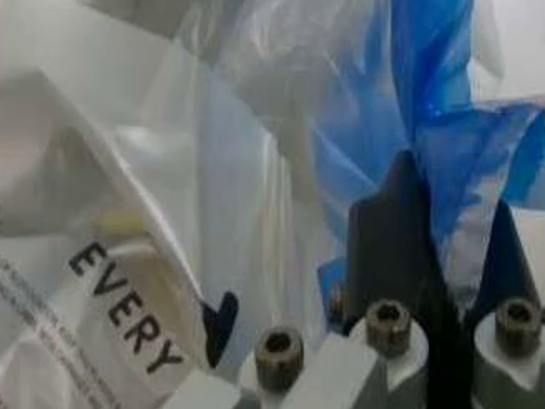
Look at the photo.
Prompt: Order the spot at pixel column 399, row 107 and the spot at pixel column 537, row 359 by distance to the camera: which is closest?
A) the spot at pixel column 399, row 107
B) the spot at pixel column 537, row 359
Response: B) the spot at pixel column 537, row 359

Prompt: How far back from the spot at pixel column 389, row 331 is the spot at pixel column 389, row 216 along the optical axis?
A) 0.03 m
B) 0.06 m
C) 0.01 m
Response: A) 0.03 m

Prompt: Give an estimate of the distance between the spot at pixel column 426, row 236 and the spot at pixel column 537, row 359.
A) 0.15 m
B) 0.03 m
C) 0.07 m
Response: B) 0.03 m

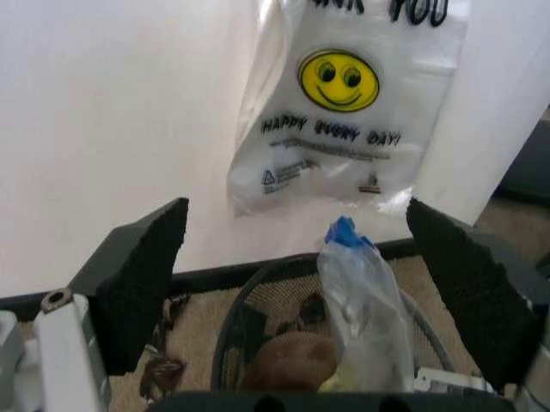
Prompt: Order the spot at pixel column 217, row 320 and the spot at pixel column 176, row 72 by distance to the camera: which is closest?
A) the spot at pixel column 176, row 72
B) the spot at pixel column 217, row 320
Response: A) the spot at pixel column 176, row 72

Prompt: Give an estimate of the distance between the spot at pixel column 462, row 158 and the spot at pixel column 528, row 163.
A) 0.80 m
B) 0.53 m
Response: B) 0.53 m

